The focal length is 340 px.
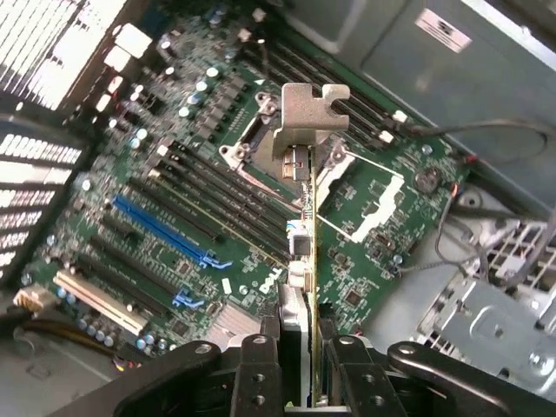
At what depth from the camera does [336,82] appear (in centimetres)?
29.4

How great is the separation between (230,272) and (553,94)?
0.25 meters

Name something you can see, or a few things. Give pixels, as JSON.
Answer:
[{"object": "gpu", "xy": [304, 261]}]

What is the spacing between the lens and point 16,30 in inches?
11.76

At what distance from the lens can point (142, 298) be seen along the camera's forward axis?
29.5 cm

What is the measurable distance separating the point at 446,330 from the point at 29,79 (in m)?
0.40

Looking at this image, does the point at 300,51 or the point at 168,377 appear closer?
the point at 168,377

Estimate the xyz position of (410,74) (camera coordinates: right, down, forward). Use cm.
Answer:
(9.8, -10.2, 25.0)

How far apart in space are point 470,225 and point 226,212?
232 millimetres

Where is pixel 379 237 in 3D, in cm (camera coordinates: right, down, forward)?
(8.7, 2.1, 29.3)

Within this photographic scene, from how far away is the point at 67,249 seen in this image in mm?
300

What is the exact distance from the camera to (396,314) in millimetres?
326

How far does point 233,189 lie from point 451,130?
17.6cm

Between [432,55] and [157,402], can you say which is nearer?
[157,402]

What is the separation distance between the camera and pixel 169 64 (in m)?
0.29

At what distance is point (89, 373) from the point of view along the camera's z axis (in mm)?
273

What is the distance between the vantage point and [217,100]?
295 mm

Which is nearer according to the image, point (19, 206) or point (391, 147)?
point (19, 206)
